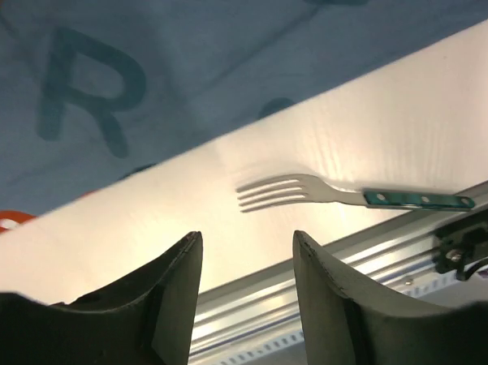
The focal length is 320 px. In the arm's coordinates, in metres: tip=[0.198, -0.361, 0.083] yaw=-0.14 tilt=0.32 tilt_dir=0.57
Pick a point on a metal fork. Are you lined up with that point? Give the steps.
Metal fork: pixel (284, 190)
Going straight down, the gripper lands at: (221, 163)
Error right in the image ~ 0.044 m
Error up in the image ~ -0.029 m
Image right, in the arm's axes = (cos(yaw), sin(yaw)) = (cos(-0.14), sin(-0.14)) = (0.990, -0.140)
Image up, in the arm's axes = (-sin(yaw), cos(yaw)) = (0.140, 0.990)
Move = error right * image right + error up * image up = 0.044 * (0.990, -0.140) + (-0.029) * (0.140, 0.990) = (0.039, -0.035) m
Target = tip + move = (0.198, -0.361) + (0.039, -0.035) = (0.237, -0.396) m
Length of the move = sqrt(0.039**2 + (-0.035)**2) = 0.052 m
Lined up (within 0.02 m)? 0.052 >= 0.02, so no
